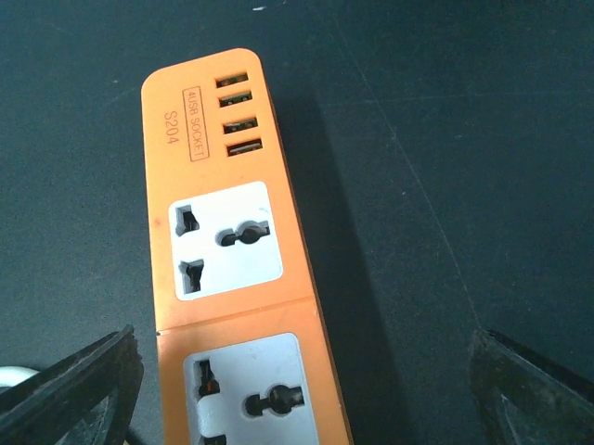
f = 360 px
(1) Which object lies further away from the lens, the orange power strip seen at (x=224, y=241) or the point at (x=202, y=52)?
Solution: point at (x=202, y=52)
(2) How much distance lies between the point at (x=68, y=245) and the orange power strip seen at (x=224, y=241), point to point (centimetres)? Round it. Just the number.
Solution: 8
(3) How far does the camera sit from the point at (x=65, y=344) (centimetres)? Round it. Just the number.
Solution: 14
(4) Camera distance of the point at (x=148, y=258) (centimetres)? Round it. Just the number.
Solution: 15
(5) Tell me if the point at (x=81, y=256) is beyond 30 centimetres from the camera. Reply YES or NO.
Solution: NO
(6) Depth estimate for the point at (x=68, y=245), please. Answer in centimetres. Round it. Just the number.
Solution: 16
